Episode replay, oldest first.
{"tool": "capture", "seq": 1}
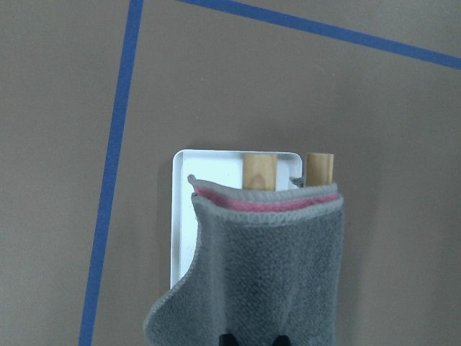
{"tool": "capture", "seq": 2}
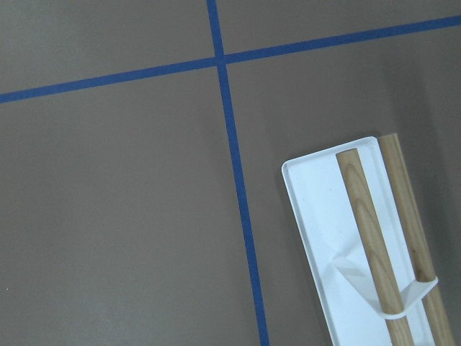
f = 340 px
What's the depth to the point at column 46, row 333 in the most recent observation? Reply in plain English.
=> It's about 38.7 cm away.
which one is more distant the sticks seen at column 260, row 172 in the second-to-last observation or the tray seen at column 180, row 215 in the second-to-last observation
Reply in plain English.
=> The tray, it's more distant.
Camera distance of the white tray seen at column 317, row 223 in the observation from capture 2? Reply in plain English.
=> 36.4 cm or so.
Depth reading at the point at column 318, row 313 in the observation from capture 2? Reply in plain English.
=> It's 37.0 cm away.
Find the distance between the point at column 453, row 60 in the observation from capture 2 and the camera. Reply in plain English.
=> The camera is 35.1 cm from the point at column 453, row 60 in the observation from capture 2.
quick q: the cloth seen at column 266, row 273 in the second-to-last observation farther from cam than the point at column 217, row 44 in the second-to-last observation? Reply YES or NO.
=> NO.
